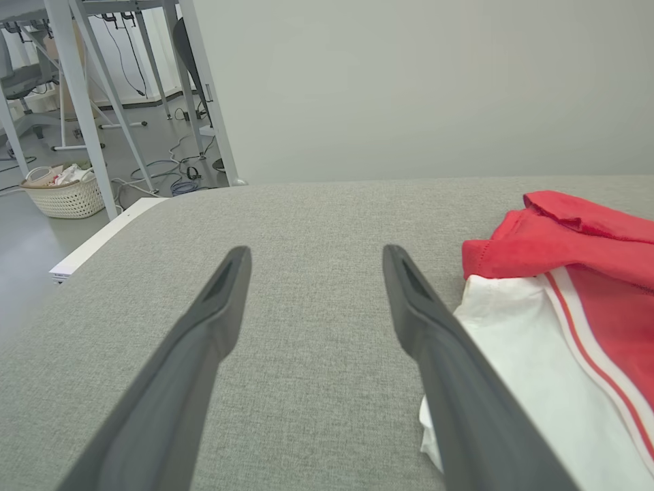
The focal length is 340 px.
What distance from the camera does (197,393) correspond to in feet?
0.219

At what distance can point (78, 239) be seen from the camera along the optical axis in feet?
3.552

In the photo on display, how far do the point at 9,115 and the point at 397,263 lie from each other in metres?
1.830

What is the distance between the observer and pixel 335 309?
0.817 feet

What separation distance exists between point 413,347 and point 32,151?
2768mm

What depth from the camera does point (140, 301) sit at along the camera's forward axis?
0.280 metres

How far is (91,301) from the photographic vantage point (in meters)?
0.290

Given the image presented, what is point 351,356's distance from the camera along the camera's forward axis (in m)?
0.218

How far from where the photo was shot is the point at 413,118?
1.937 ft

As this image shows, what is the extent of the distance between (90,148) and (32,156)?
5.011 feet

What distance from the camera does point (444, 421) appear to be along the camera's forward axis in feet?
0.211

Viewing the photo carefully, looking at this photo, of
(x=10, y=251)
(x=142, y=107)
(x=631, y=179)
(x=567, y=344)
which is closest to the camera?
(x=567, y=344)

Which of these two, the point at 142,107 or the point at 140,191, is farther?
the point at 142,107

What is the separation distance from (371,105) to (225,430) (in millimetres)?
555

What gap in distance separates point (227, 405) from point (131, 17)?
2562 millimetres

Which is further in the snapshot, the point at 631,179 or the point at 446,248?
the point at 631,179

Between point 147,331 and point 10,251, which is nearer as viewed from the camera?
point 147,331

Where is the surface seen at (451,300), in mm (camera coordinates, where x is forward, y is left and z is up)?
(247, -89, -39)

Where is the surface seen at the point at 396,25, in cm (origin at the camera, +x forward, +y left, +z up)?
(50.8, -10.8, 34.3)

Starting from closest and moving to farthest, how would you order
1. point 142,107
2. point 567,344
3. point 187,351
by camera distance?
point 187,351
point 567,344
point 142,107

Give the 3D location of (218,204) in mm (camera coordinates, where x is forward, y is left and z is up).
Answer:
(418, 141, 54)

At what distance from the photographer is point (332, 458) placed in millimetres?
175
